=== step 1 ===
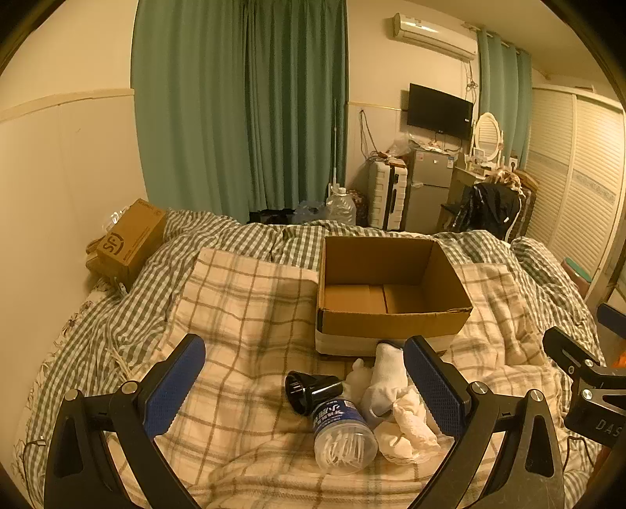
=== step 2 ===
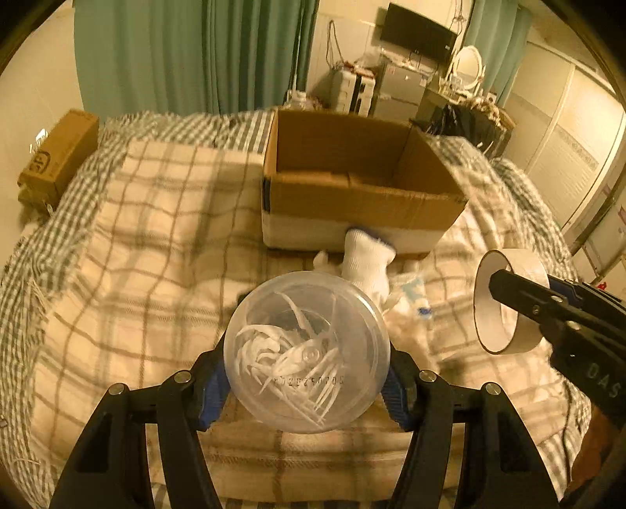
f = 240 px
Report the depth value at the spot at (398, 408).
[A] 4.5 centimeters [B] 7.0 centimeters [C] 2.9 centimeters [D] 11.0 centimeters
B
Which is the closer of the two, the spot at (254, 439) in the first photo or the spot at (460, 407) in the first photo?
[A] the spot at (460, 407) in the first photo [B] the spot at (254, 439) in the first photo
A
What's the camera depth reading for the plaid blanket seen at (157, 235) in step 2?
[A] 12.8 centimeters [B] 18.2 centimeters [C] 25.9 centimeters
C
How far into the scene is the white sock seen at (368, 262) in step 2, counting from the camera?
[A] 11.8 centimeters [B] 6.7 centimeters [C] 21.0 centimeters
C
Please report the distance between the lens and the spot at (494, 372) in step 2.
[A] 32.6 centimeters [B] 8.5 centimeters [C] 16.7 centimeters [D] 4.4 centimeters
C
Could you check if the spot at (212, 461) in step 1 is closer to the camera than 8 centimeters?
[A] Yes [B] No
B
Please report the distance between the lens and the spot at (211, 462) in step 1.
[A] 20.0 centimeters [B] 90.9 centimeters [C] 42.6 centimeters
A
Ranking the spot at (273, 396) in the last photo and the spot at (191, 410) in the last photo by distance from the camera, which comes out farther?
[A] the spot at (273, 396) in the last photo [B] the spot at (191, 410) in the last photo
A
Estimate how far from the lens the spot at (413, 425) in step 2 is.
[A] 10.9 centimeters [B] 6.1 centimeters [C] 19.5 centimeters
B
